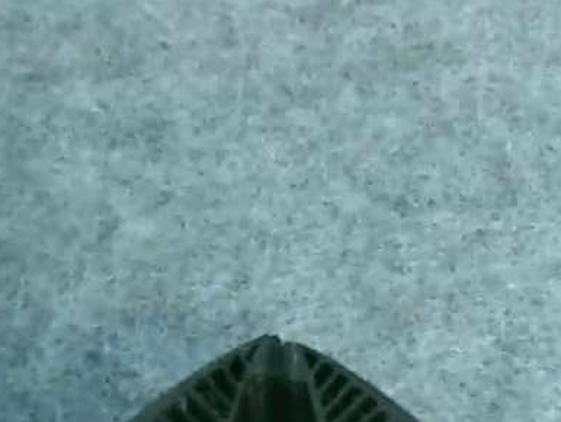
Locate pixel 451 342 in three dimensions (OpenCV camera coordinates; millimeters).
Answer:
(41, 31, 153)

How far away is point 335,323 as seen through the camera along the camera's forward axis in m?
0.15

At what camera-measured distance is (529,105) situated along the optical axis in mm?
176

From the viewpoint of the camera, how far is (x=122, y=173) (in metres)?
0.17

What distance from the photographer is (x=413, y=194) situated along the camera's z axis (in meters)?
0.17

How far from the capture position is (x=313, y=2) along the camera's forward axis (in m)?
0.19

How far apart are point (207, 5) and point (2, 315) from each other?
0.10m

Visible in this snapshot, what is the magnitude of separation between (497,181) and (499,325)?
0.04 metres

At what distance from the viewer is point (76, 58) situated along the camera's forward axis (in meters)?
0.18

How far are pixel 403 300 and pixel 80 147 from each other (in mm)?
90

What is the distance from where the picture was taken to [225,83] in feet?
0.58

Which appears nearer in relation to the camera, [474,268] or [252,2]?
[474,268]

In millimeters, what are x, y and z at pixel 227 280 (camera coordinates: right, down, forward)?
(-13, 17, 159)

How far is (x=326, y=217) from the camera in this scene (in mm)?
164

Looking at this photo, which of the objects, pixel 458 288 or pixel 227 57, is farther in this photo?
pixel 227 57

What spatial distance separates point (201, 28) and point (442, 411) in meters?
0.12

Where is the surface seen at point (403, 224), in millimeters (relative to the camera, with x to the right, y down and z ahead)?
(31, 3, 164)

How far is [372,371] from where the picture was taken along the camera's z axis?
0.496 ft

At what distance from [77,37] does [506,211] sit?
0.404 feet

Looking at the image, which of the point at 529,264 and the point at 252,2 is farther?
the point at 252,2

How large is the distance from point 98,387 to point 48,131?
67 millimetres
